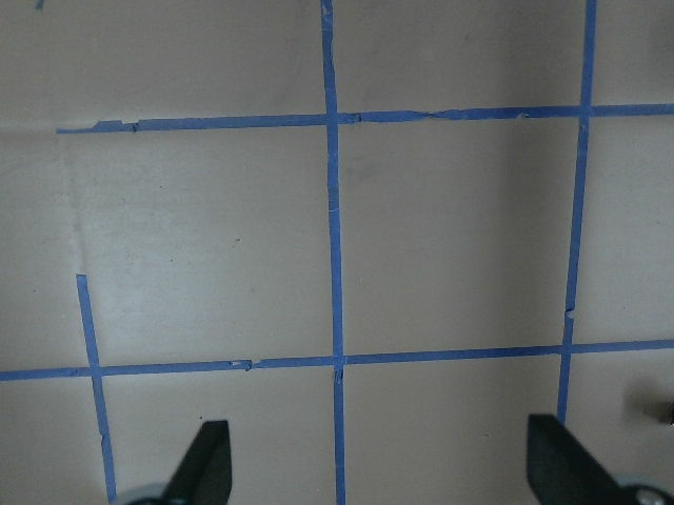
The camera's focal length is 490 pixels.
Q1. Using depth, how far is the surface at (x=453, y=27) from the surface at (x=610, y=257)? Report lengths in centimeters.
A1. 27.3 centimeters

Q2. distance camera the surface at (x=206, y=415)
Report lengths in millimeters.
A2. 515 millimeters

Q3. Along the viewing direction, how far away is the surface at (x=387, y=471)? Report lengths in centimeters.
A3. 53.8 centimeters

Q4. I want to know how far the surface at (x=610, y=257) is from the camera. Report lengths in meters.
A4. 0.492 meters

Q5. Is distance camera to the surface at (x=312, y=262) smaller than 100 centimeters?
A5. yes

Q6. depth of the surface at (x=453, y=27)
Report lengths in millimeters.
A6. 438 millimeters

